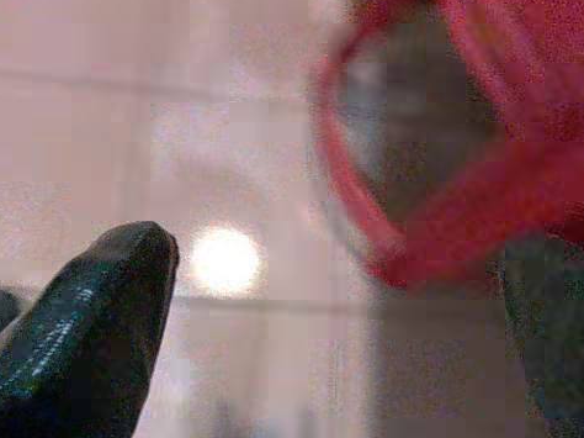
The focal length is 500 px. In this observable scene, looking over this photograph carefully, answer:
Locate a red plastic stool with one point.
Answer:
(505,106)

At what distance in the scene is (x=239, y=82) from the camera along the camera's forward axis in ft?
2.385

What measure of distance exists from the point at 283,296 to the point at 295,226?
96 mm

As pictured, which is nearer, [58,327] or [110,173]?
[58,327]

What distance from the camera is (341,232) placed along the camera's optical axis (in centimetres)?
68.5

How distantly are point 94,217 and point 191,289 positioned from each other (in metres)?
0.157

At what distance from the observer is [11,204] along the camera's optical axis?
64.9 cm

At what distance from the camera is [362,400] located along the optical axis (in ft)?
2.066

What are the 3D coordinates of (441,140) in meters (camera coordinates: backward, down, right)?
(-0.756, -0.119, 0.227)

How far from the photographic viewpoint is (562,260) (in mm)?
80

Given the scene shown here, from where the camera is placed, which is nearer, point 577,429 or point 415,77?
point 577,429

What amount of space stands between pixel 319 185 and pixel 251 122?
13.0cm

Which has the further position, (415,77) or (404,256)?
(415,77)

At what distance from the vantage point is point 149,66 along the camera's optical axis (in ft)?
2.354

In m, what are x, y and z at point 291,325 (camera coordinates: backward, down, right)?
(-0.643, 0.137, -0.001)

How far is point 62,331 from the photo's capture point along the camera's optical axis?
63 mm

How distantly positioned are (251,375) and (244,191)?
0.240m

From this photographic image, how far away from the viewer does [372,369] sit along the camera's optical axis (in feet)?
2.100
